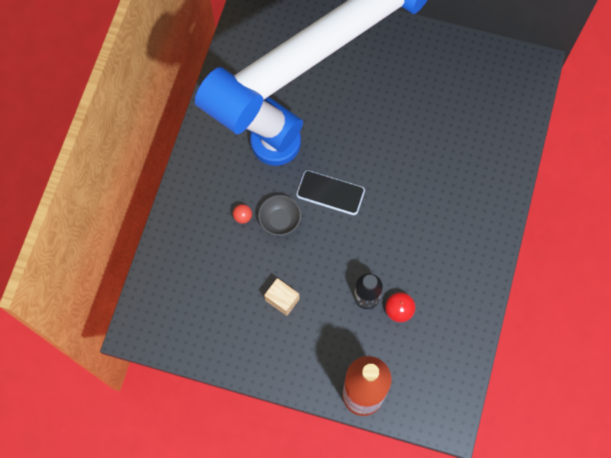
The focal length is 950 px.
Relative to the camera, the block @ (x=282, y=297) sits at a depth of 2.08 m.
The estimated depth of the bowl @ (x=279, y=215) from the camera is 2.18 m.
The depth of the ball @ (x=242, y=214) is 2.15 m.
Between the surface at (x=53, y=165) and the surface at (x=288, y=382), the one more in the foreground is the surface at (x=288, y=382).
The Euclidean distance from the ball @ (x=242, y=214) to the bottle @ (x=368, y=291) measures 0.35 m.
